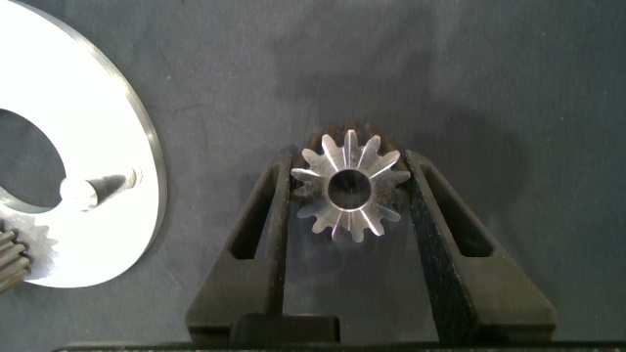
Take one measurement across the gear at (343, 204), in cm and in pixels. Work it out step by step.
True size ≈ 3.9 cm
Opposite edges: (336, 240), (357, 140)
Size in pixels = √((357 - 336)² + (240 - 140)²) = 102 px
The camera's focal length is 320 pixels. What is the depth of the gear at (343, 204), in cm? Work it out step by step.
Distance from the camera = focal length · true size / size in pixels = 320 · 3.9 / 102 = 12.2 cm
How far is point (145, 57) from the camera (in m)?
0.129
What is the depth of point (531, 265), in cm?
14.1
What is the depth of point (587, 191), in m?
0.127
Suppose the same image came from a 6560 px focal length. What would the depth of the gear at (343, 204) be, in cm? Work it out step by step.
Distance from the camera = focal length · true size / size in pixels = 6560 · 3.9 / 102 = 250.8 cm
